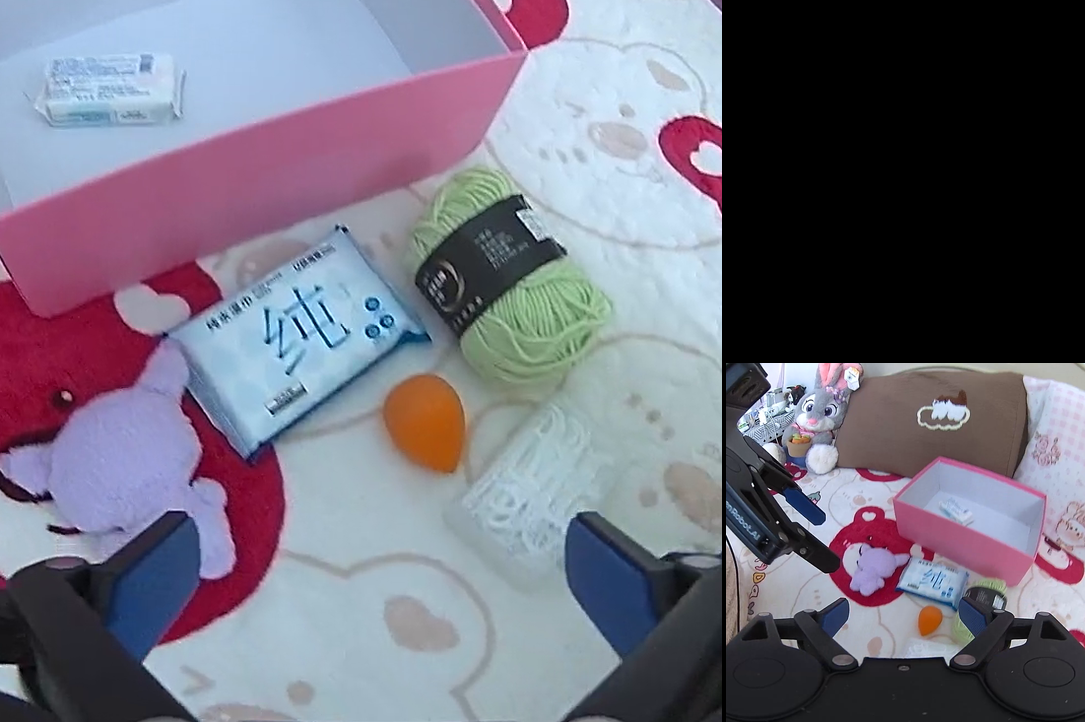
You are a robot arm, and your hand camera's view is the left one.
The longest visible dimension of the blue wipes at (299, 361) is 0.12m.
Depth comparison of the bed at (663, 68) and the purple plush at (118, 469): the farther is the bed.
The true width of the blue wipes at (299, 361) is 0.07m.
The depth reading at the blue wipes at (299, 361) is 0.38m.
